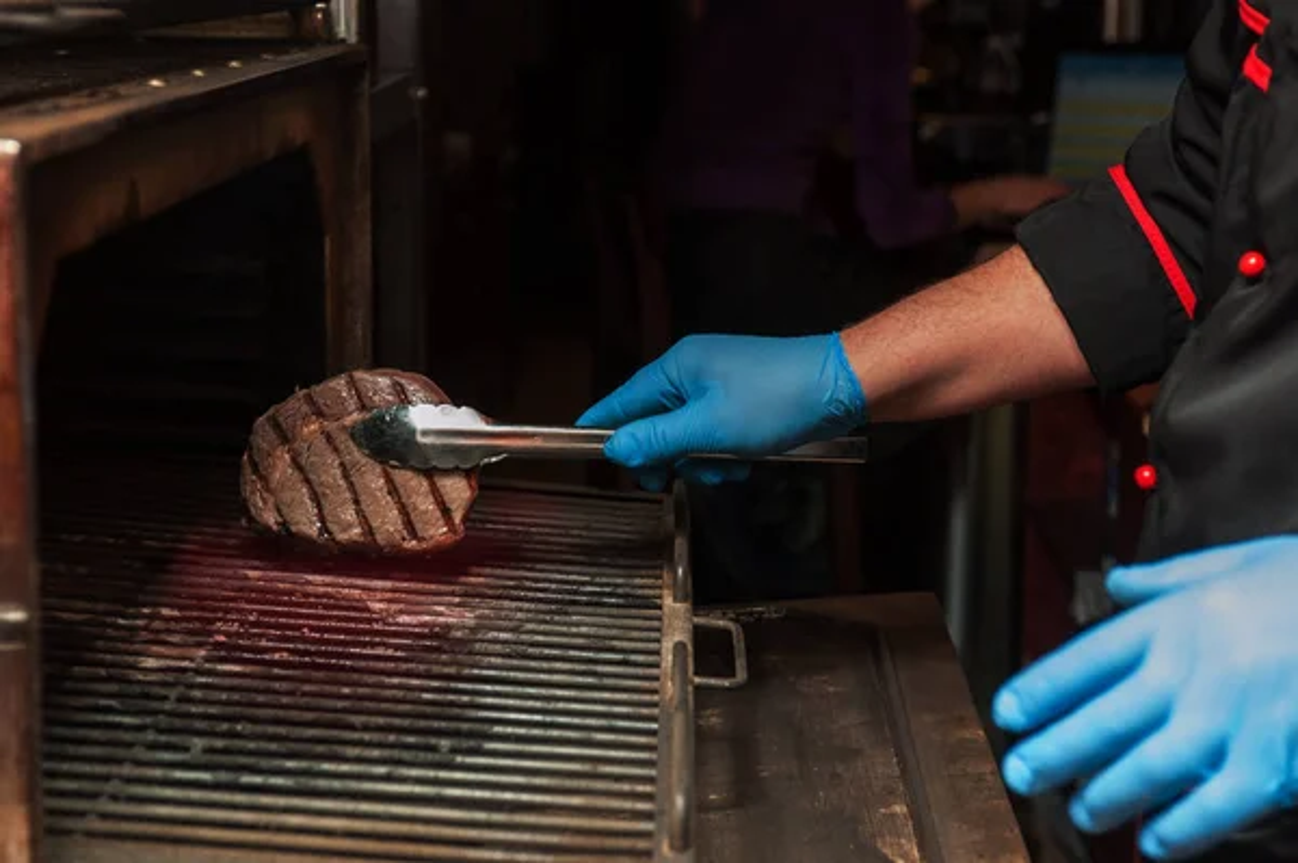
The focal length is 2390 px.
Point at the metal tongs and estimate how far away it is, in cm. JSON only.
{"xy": [494, 440], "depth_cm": 132.1}
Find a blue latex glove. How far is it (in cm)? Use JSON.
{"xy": [730, 403], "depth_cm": 135.3}
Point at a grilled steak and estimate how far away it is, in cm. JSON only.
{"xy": [347, 479], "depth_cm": 136.1}
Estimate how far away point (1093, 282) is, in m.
1.33
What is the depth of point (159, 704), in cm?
117.2
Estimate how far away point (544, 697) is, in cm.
118.8
